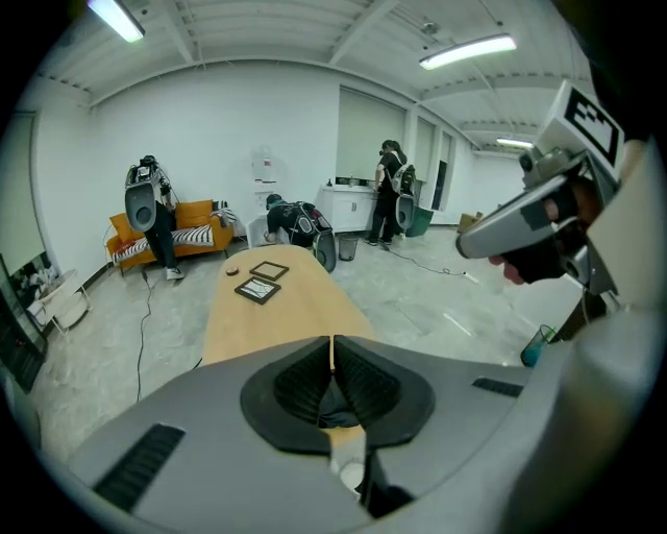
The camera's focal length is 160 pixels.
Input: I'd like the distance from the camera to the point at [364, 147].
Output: 226.6 centimeters
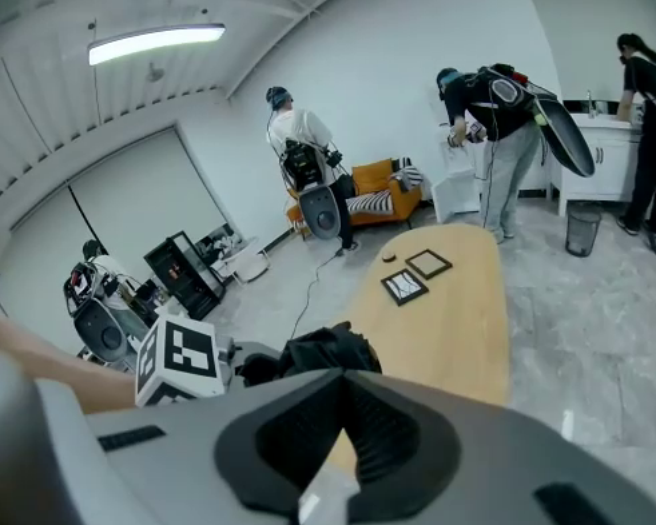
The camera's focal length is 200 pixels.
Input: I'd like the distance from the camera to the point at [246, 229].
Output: 311.0 centimeters
